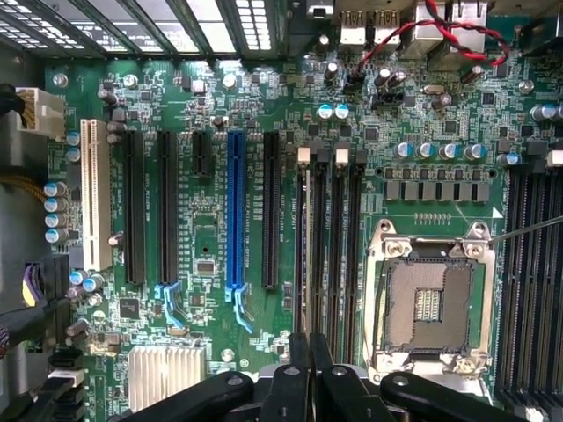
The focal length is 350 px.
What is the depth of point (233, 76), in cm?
20.1
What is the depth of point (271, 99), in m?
0.203
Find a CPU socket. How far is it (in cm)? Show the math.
Location: (431, 304)
Edges: (364, 302), (492, 308)
Apparent size = √((492 − 364)² + (308 − 302)²) = 128 px
Physical size ≈ 7.8 cm
Distance = focal length × physical size ÷ apparent size = 350 × 7.8 ÷ 128 = 21.3 cm
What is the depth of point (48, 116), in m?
0.189
